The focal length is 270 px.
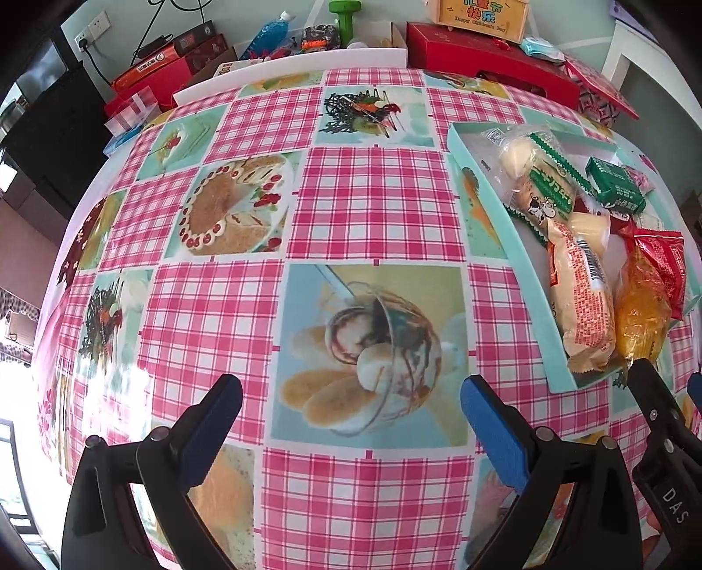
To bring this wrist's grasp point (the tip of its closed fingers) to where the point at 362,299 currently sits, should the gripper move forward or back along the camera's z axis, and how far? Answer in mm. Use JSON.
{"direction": "forward", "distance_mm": 39}

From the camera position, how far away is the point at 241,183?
8.59 inches

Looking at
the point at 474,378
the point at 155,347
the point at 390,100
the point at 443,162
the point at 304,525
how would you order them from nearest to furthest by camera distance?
the point at 474,378 < the point at 304,525 < the point at 155,347 < the point at 443,162 < the point at 390,100

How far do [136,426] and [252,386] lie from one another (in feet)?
0.393

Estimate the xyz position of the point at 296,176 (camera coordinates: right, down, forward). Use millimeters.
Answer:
(-46, -108, 212)

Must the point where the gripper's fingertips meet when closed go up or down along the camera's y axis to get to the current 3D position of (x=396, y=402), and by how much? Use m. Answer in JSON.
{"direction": "down", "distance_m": 0.023}

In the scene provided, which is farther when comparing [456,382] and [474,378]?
[456,382]

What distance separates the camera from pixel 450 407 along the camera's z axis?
0.141 meters

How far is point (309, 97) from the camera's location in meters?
0.254

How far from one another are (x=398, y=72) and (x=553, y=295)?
1.095 feet

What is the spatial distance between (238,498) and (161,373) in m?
0.107

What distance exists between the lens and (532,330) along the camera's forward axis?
0.152m

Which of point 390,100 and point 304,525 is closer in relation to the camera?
point 304,525

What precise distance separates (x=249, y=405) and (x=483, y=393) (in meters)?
0.132

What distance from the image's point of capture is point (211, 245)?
19.6cm

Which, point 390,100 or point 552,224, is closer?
point 552,224

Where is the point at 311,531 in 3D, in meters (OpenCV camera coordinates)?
(-0.024, 0.140, 0.119)

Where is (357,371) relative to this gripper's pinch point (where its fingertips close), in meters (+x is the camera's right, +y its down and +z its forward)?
(0.005, 0.006, 0.023)

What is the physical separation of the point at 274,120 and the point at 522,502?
13.91 inches

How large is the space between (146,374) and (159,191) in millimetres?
205

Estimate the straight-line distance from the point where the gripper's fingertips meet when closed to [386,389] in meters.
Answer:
0.032

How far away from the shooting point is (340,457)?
5.39 inches

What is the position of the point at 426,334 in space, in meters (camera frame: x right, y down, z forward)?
(0.046, 0.020, 0.158)

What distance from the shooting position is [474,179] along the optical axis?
0.184 metres

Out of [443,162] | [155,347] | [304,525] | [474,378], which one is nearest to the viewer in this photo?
[474,378]

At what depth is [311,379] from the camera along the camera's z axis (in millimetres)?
155

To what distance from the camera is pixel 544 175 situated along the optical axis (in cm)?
14.6
